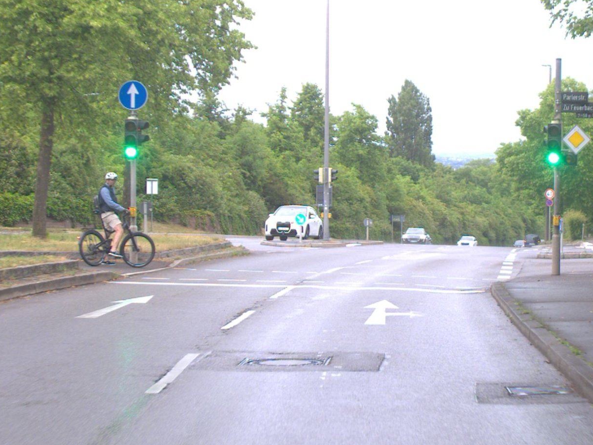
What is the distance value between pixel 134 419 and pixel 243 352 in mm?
5037

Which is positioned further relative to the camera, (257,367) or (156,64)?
(156,64)

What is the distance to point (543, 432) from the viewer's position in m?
10.6

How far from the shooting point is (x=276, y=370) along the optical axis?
14.1 meters

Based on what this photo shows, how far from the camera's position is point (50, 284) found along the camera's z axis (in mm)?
24412

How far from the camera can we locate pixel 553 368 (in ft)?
47.7

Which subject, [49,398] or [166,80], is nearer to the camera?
[49,398]

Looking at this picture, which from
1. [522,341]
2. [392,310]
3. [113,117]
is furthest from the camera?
[113,117]

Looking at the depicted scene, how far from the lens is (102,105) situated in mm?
38275

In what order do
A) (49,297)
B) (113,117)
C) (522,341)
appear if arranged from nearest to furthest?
(522,341)
(49,297)
(113,117)

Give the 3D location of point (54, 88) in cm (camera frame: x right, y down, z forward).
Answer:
(-497, -273, 3426)

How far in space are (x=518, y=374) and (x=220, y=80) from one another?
28.8 meters

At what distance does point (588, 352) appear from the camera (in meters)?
14.3

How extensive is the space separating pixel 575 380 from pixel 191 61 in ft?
95.3

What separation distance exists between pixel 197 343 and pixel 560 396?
5674mm

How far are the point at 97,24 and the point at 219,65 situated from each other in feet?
30.5

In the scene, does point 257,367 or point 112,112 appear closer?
point 257,367

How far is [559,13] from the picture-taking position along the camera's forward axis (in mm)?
29796

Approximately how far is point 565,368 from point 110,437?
544 centimetres

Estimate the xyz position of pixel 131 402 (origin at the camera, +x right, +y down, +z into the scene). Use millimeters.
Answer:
(-1165, 1264, 11823)

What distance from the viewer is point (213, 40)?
4205cm

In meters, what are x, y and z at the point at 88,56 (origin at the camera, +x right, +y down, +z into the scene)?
(-4.26, -3.38, 34.26)

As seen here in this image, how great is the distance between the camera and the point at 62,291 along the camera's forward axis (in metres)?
24.7
